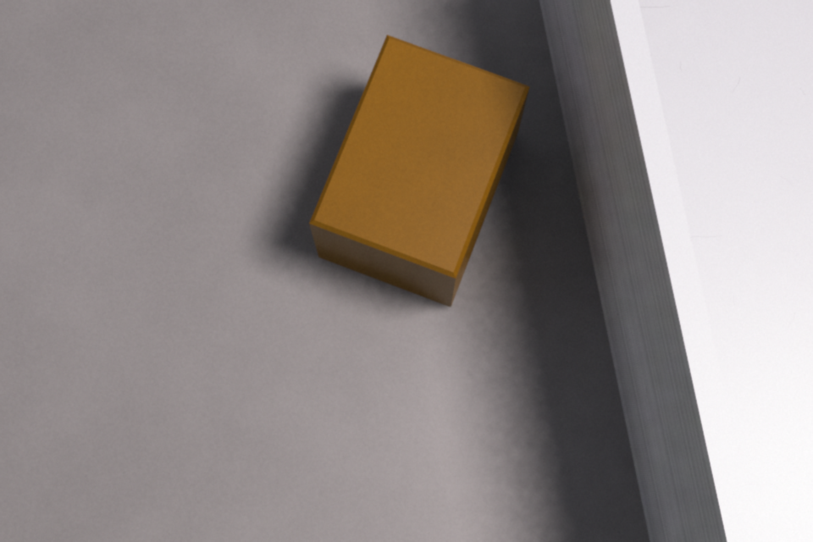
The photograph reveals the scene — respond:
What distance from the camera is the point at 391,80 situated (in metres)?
0.295

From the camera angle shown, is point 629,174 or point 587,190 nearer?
point 629,174

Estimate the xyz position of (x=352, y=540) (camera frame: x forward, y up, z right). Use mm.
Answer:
(309, -61, -12)

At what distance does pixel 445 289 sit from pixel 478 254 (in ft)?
0.079

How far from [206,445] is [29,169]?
7.9 centimetres

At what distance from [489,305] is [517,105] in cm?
5.1

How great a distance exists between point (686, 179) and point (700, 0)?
0.045 m

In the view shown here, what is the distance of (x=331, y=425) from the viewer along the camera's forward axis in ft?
1.030

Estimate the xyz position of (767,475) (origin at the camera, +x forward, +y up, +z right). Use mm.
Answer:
(309, -46, 81)

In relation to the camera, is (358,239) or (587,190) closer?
(358,239)

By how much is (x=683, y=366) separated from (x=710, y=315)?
0.242ft

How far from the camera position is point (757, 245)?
1.049 ft

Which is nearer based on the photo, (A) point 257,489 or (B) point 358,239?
(B) point 358,239

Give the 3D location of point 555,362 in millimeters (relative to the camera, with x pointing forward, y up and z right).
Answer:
(317, -21, 34)

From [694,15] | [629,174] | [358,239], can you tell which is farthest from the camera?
[694,15]

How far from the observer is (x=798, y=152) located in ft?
1.065

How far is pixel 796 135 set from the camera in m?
0.325

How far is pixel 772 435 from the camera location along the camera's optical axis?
12.22 inches

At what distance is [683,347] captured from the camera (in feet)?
0.798

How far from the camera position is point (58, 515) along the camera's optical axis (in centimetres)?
31.0

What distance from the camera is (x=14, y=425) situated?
31.4 cm

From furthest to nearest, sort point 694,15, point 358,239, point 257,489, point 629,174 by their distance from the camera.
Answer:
point 694,15 > point 257,489 > point 358,239 > point 629,174

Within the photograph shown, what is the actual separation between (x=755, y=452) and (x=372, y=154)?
0.110 metres
